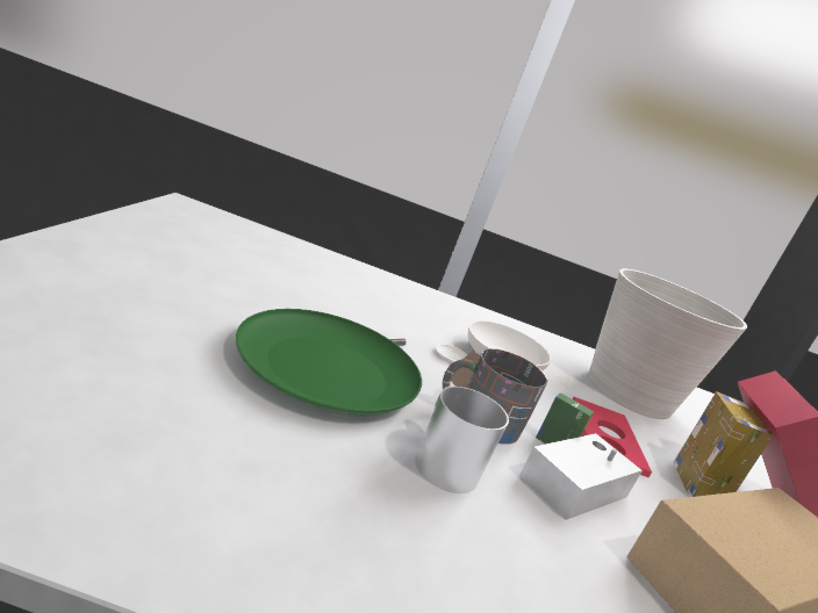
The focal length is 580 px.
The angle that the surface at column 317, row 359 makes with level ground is 0 degrees.
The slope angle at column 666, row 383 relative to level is 81 degrees.
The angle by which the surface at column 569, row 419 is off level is 90 degrees.
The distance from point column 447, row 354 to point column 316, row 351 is 22 cm.
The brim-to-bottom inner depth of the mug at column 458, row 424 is 8 cm.
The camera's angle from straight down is 70 degrees.
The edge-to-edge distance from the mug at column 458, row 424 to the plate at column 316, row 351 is 3 cm.
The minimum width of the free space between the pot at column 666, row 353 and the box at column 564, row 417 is 22 cm.
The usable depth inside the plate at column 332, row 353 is 2 cm.
